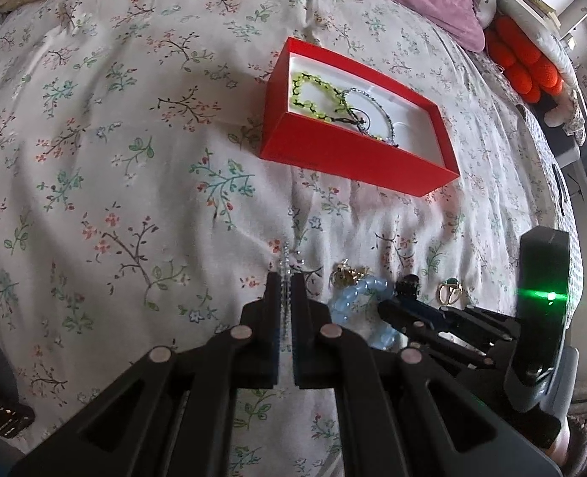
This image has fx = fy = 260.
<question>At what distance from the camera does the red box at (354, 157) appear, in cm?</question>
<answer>Approx. 18.8 cm.</answer>
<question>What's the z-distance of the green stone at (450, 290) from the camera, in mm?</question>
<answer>Approx. 239 mm.</answer>
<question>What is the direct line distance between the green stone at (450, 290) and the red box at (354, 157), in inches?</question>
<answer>Approx. 7.0 in.</answer>
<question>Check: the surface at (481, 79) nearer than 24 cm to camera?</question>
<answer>No.</answer>
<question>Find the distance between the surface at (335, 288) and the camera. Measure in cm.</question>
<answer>Approx. 19.3 cm.</answer>
